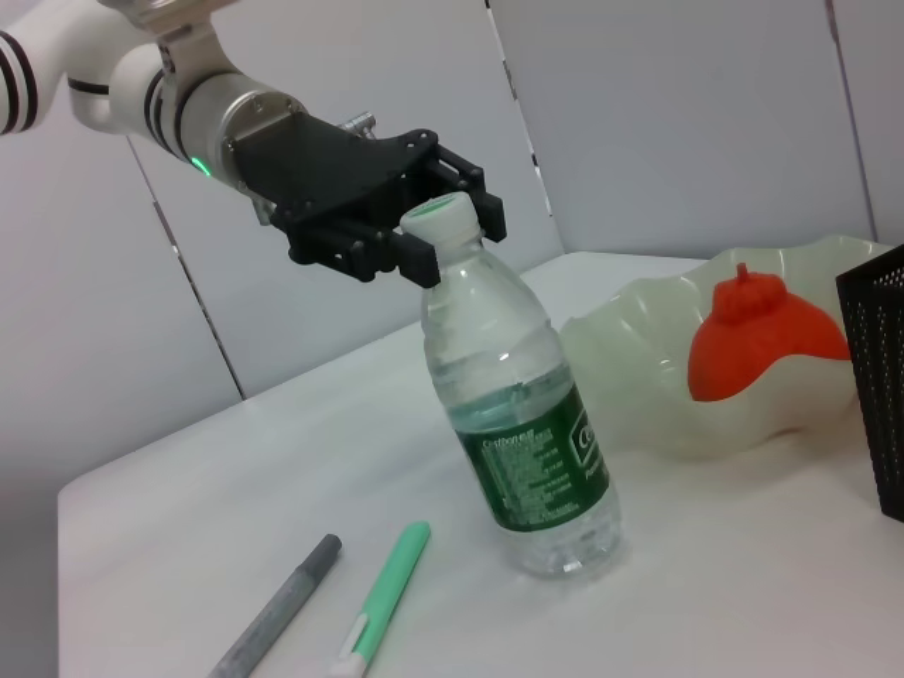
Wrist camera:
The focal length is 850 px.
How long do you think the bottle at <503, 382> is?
18.4 centimetres
